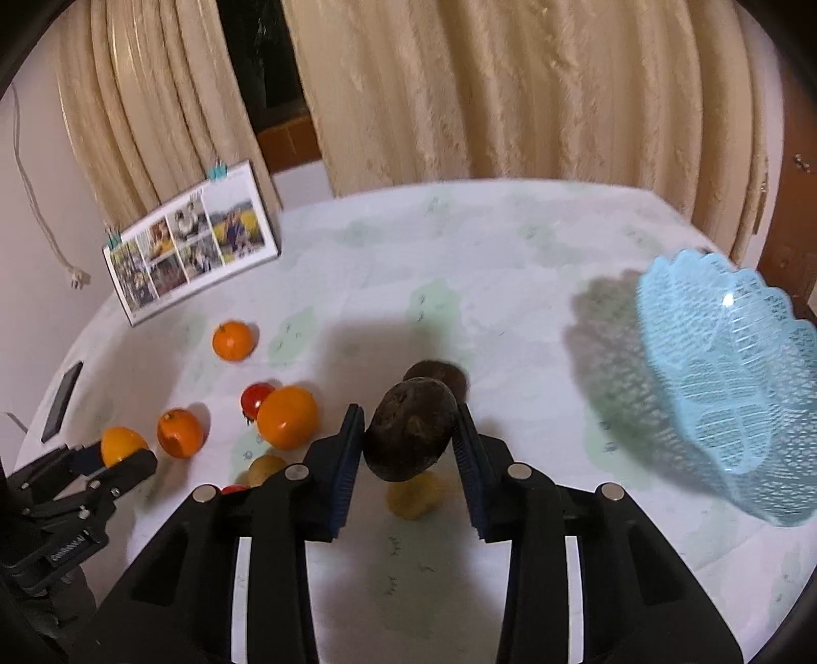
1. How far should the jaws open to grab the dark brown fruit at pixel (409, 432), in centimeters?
Roughly 2.9 centimeters
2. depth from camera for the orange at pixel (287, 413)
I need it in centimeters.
Roughly 16.9 centimeters
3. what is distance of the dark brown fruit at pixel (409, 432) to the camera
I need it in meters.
Roughly 0.102 meters
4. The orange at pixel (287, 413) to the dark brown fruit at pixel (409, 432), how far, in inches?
Roughly 3.9 inches
